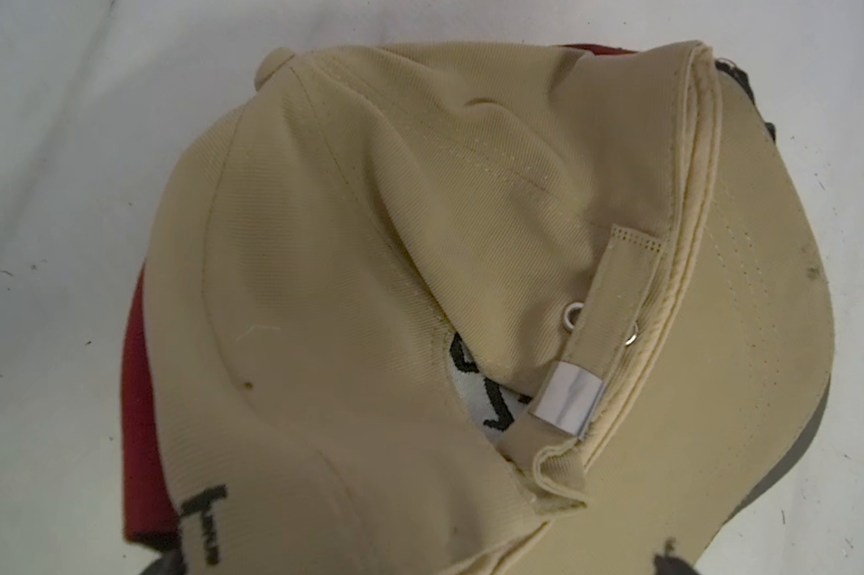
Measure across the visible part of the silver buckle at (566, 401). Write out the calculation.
Real size: about 2.0 cm
Opposite edges: (553, 426), (584, 369)
Apparent size = sqrt((584 - 553)^2 + (426 - 369)^2) = 65 px
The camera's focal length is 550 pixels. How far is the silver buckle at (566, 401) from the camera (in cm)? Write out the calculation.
Depth = focal length * real size / apparent size = 550 * 2.0 / 65 = 16.9 cm
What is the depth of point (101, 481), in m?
0.21
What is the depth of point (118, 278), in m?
0.22
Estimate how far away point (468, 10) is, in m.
0.28
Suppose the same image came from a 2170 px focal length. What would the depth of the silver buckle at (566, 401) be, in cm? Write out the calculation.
Depth = focal length * real size / apparent size = 2170 * 2.0 / 65 = 66.8 cm
